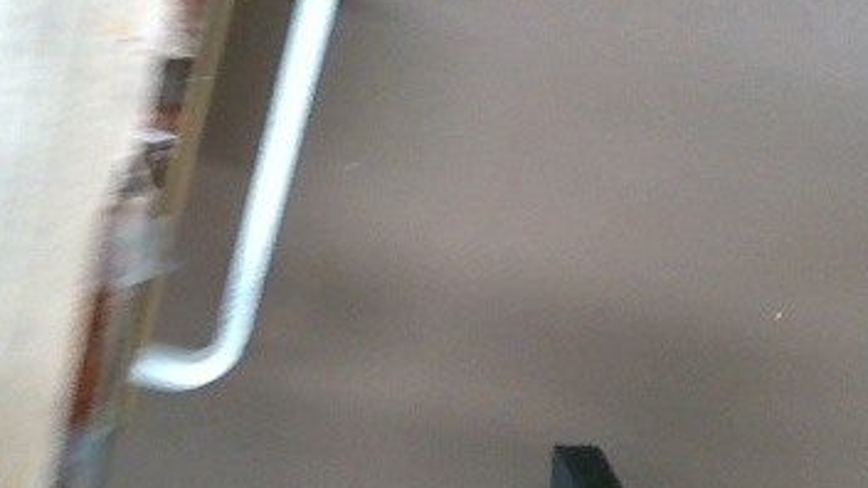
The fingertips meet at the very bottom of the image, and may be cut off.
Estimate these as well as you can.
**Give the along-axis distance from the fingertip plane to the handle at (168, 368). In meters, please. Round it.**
0.13 m

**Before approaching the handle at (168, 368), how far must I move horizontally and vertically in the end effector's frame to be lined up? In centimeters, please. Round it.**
left by 4 cm and down by 3 cm

